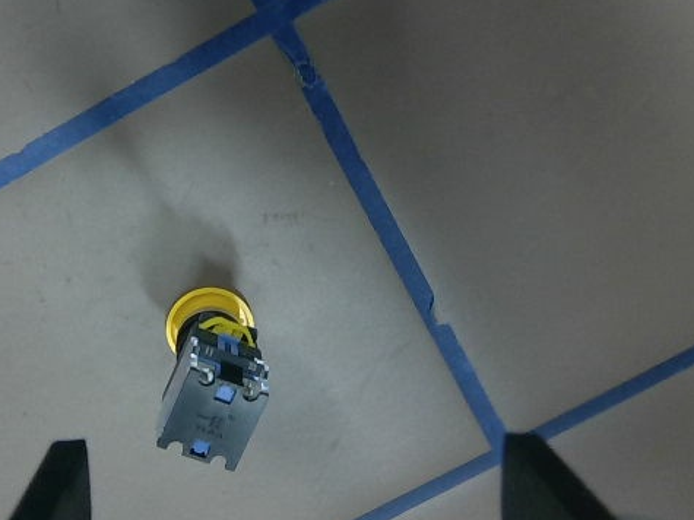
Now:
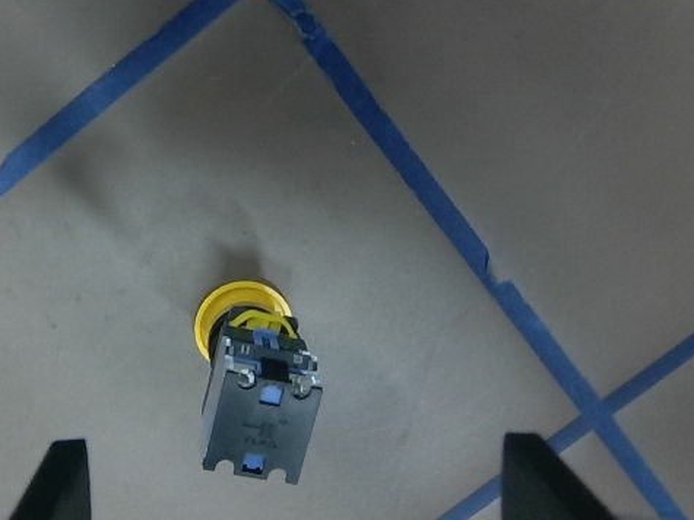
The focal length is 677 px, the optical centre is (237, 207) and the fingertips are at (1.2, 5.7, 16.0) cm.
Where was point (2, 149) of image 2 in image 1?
[23, 139]
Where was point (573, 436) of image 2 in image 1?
[481, 467]
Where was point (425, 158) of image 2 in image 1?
[393, 206]
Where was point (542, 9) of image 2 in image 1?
[514, 94]
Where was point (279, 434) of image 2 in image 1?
[225, 427]
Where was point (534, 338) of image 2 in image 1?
[461, 377]
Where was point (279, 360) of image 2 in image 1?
[236, 365]
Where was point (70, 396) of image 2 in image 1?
[47, 363]
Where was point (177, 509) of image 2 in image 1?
[125, 476]
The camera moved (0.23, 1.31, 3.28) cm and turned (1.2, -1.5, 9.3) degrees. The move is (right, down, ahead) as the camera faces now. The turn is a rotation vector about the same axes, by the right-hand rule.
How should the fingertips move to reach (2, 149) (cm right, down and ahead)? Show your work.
Same point in image 1: (23, 139)
Lens distortion: small
Without the rotation = (23, 139) rotated by (-1.2, 1.5, -9.3) degrees = (36, 187)
Disparity in y = 187 - 149 = 38 px
Pixels from centre = 187 - 207 = -20 px
Depth = (focal length * move down - pixels from centre * move ahead) / disparity = (677 * 1.31 - (-20) * 3.28) / 38 = (886.87 - (-65.6)) / 38 = 952.47 / 38 = 25.1 cm
Right of the camera = (x - centre x) * depth / focal length = (2 - 237) * 25.1 / 677 = -8.7 cm
Down from the camera = (y - centre y) * depth / focal length = (149 - 207) * 25.1 / 677 = -2.2 cm
Offset = (right, down, depth) - fingertips = (-8.7, -2.2, 25.1) - (1.2, 5.7, 16.0) = (-9.9, -7.9, 9.1) cm
Is that point where the fingertips would close? no
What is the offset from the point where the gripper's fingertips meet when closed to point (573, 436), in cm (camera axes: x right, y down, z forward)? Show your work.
Same point in image 1: (481, 467)
Lens distortion: small
Without the rotation = (481, 467) rotated by (-1.2, 1.5, -9.3) degrees = (544, 441)
Disparity in x = 544 - 573 = -29 px
Pixels from centre = 544 - 237 = 307 px
Depth = (focal length * move right - pixels from centre * move ahead) / disparity = (677 * 0.23 - 307 * 3.28) / (-29) = (155.71 - 1006.96) / (-29) = -851.25 / (-29) = 29.4 cm
Right of the camera = (x - centre x) * depth / focal length = (573 - 237) * 29.4 / 677 = 14.6 cm
Down from the camera = (y - centre y) * depth / focal length = (436 - 207) * 29.4 / 677 = 9.9 cm
Offset = (right, down, depth) - fingertips = (14.6, 9.9, 29.4) - (1.2, 5.7, 16.0) = (13.4, 4.2, 13.4) cm
Is that point where the fingertips would close? no
